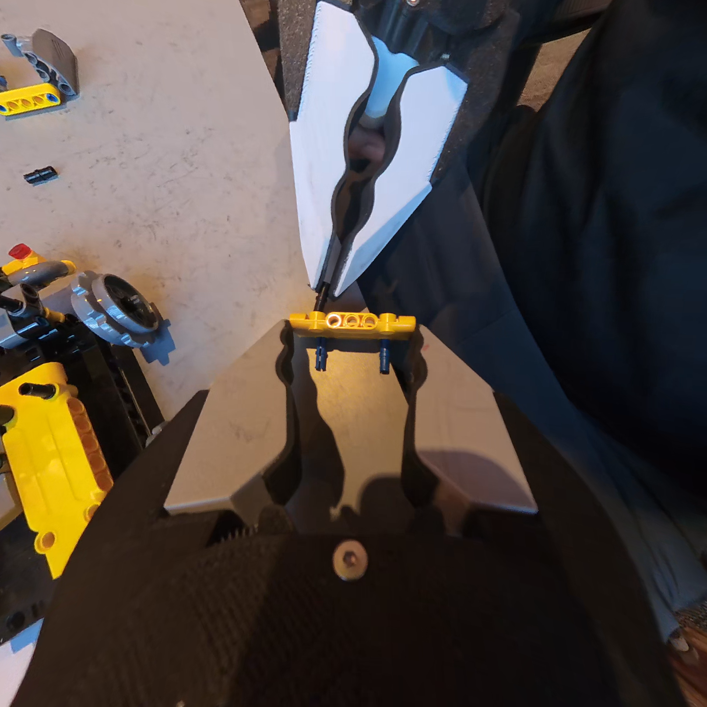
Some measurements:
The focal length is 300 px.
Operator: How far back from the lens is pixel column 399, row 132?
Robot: Approximately 120 millimeters
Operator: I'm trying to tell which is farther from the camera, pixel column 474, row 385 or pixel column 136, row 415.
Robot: Pixel column 136, row 415
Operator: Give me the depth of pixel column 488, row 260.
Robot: Approximately 242 millimeters
